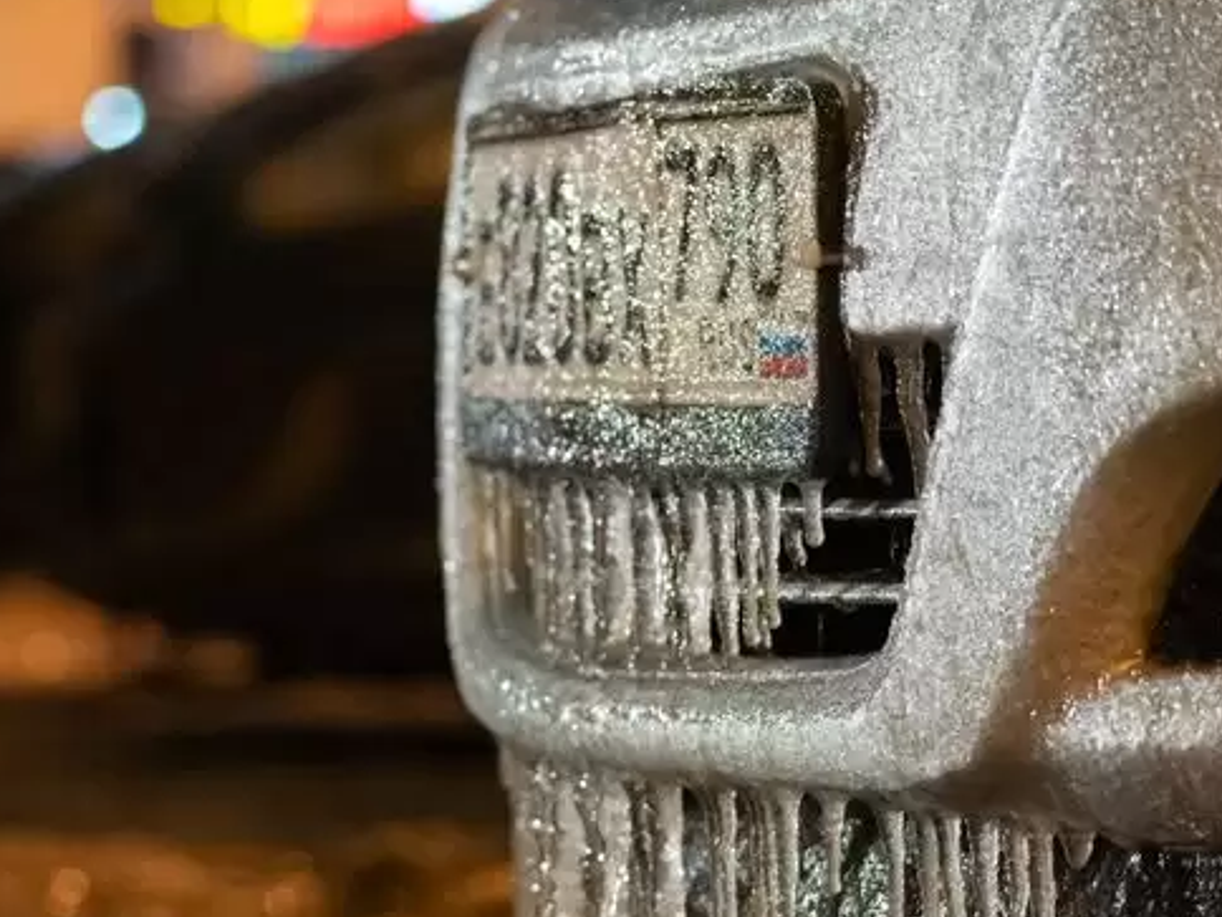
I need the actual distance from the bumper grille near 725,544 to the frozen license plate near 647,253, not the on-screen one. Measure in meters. 0.12
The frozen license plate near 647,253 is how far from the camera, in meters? 1.41
